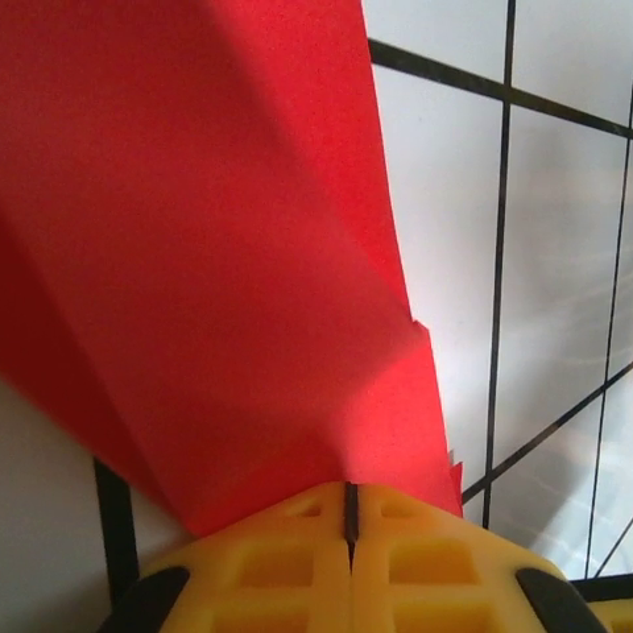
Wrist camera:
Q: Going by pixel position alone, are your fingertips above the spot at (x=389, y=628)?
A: Yes.
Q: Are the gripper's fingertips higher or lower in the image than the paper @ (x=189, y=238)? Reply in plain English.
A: The gripper's fingertips are lower in the image.
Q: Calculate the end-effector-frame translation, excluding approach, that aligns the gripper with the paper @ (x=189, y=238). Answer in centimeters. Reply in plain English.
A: The alignment correction needed for the paper @ (x=189, y=238) in the gripper's own frame is 2.0 cm left and 5.3 cm up.
